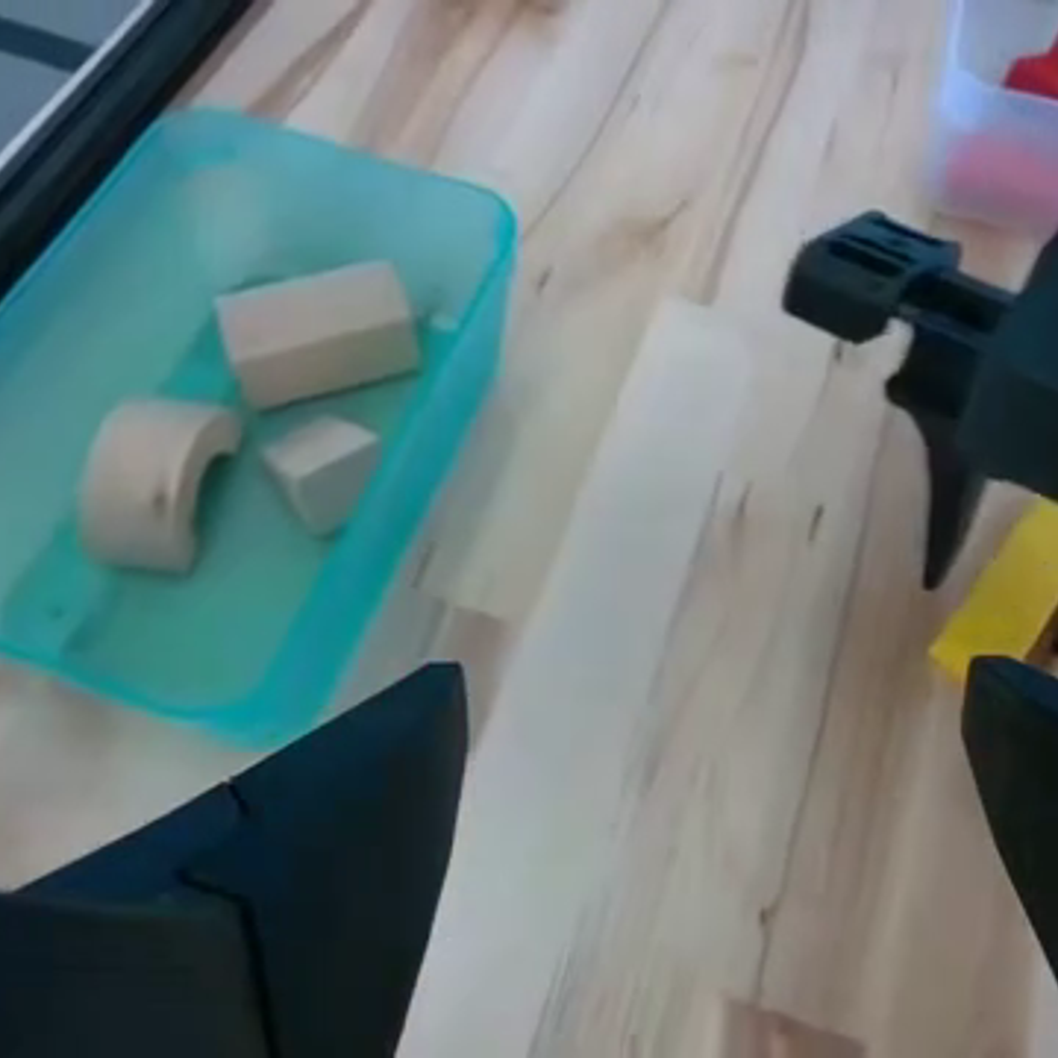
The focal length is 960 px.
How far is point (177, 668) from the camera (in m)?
0.29
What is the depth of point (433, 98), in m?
0.42
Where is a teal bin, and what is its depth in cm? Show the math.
Position in the image: (236, 207)
Edges: (62, 676), (280, 130)
Size in pixels = √((280 − 62)² + (676 − 130)²) = 588 px
Physical size ≈ 18.9 cm
Depth = focal length × physical size ÷ size in pixels = 960 × 18.9 ÷ 588 = 30.9 cm
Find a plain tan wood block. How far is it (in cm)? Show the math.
Position in the image: (163, 439)
Edges: (125, 565), (180, 401)
Size in pixels = √((180 − 125)² + (565 − 401)²) = 173 px
Physical size ≈ 5.6 cm
Depth = focal length × physical size ÷ size in pixels = 960 × 5.6 ÷ 173 = 31.1 cm
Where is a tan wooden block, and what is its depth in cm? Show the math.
Position in the image: (318, 327)
Edges: (227, 357), (410, 311)
Size in pixels = √((410 − 227)² + (357 − 311)²) = 189 px
Physical size ≈ 6.2 cm
Depth = focal length × physical size ÷ size in pixels = 960 × 6.2 ÷ 189 = 31.5 cm
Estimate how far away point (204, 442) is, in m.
0.31
